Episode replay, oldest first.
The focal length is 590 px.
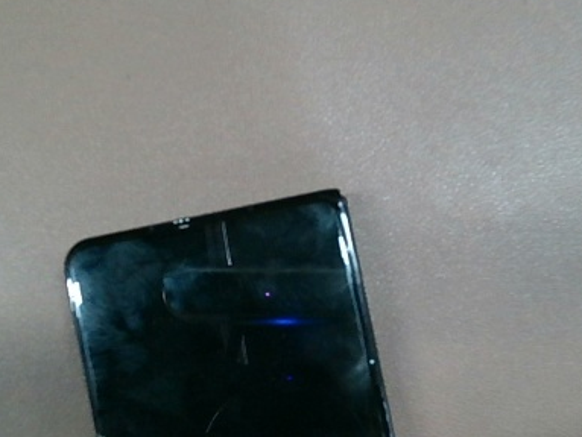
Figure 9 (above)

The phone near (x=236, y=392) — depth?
Around 136 millimetres.
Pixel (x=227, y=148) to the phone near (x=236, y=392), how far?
Around 62 millimetres.
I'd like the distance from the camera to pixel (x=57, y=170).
Around 153 millimetres.
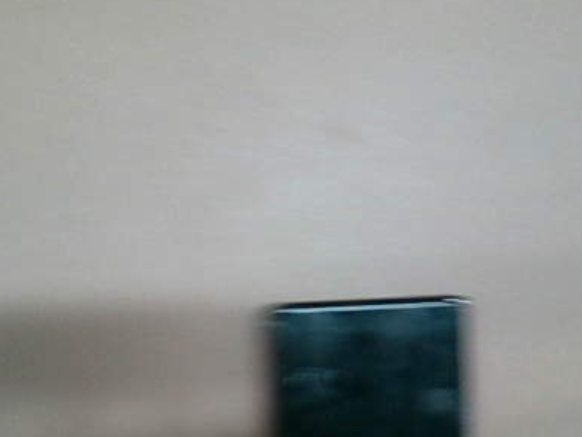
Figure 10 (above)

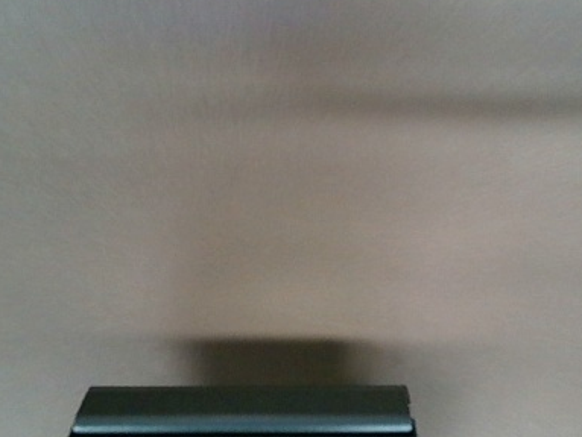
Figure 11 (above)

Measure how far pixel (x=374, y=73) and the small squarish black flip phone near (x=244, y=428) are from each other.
Around 77 millimetres.
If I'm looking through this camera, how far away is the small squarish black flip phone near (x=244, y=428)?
Around 120 millimetres.
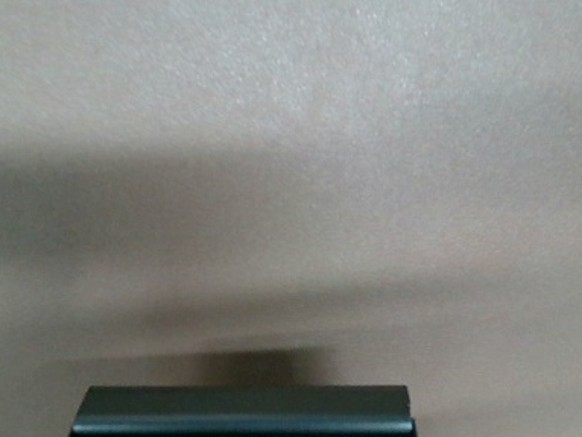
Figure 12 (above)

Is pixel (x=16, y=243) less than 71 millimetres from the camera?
No.
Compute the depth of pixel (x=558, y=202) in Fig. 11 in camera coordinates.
Around 129 millimetres.
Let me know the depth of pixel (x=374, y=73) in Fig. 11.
Around 119 millimetres.
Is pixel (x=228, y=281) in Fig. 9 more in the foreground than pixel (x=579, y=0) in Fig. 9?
Yes.
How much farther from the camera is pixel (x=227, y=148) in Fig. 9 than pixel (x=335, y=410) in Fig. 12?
31 millimetres.
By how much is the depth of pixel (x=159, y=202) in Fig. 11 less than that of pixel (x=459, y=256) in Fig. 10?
83 millimetres.
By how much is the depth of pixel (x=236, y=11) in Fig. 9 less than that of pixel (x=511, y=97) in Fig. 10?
67 millimetres.
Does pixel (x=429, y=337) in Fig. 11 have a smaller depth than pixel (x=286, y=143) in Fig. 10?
Yes.
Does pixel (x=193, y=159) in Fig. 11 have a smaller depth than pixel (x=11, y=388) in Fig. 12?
Yes.
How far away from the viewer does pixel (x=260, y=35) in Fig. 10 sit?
Around 209 millimetres.
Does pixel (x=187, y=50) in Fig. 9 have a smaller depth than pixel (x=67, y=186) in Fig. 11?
No.
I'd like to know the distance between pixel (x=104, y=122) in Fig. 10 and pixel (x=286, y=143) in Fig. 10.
Around 61 millimetres.
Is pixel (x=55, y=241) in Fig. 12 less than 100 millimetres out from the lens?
No.
